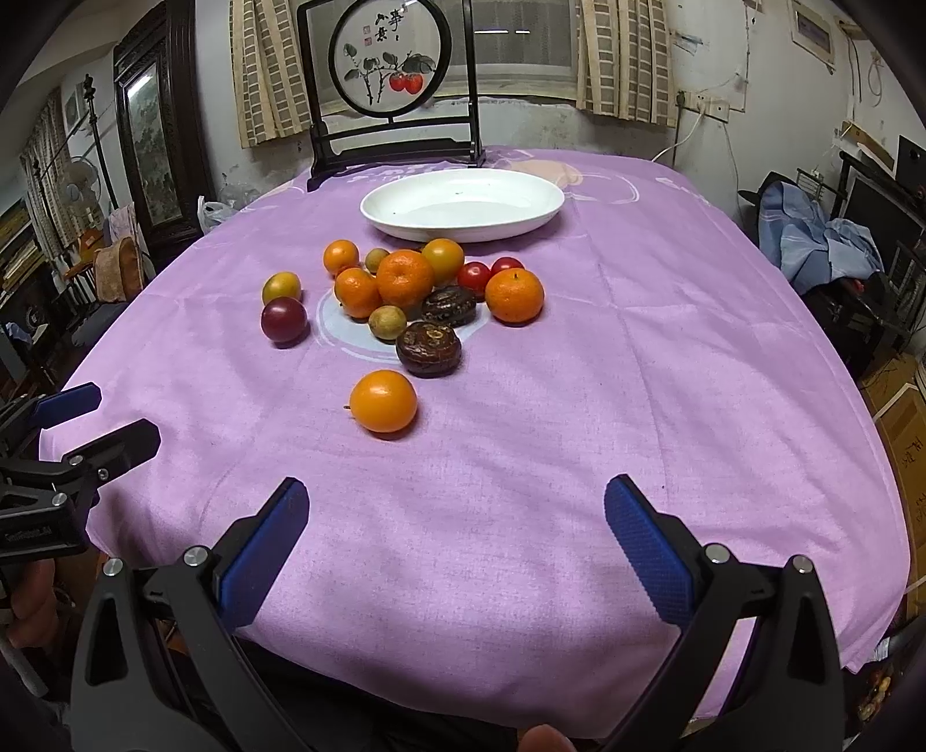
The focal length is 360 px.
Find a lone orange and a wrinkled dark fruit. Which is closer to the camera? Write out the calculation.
Lone orange: at (382, 401), depth ≈ 18.8 cm
Wrinkled dark fruit: at (428, 348), depth ≈ 22.5 cm
Compare the depths: 18.8 < 22.5
Closer to the camera: lone orange
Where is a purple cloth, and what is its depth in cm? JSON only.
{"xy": [636, 376], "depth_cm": 21.4}
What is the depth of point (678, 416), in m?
0.189
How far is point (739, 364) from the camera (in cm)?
21.0
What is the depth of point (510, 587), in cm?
13.2
